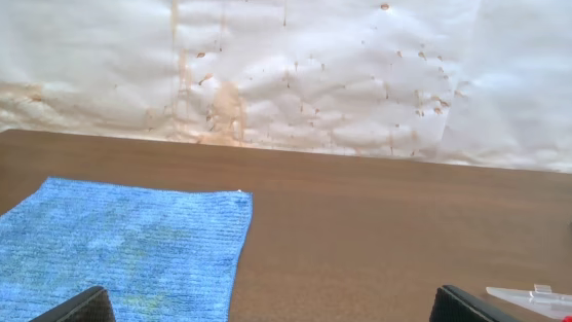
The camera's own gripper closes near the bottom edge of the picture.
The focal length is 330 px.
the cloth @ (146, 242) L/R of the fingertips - Left
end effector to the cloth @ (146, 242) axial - 0.226 m
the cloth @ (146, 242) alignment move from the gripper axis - 0.148 m left, 0.150 m down
